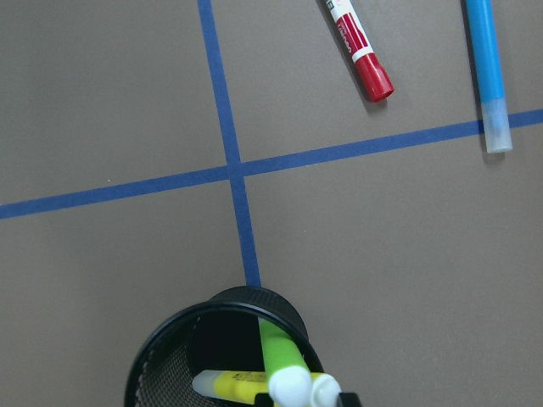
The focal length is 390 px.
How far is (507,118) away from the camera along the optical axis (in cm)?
26.8

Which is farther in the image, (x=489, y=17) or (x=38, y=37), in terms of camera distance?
(x=38, y=37)

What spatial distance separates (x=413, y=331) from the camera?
0.264 m

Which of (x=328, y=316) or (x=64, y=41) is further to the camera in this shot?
(x=64, y=41)

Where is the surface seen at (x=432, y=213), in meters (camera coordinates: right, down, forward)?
(0.111, 0.008, 0.271)

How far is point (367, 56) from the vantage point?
0.271m

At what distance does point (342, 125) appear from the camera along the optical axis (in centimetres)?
27.9

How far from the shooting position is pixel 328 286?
26.9 centimetres

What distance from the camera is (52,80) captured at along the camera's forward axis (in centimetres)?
29.0

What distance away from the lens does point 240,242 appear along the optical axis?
273 mm

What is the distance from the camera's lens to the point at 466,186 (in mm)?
272

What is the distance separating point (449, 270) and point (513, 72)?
0.150 metres

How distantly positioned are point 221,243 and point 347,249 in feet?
0.286

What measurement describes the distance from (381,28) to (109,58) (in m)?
0.202

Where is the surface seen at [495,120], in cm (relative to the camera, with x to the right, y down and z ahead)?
(15.3, -5.6, 26.6)

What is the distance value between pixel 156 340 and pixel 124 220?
0.414 feet

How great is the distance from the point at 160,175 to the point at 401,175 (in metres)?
0.170

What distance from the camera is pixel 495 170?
0.273 meters

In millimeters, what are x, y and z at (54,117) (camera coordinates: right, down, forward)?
(-159, -62, 287)

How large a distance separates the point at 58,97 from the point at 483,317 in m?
0.338

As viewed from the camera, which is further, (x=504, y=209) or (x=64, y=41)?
(x=64, y=41)
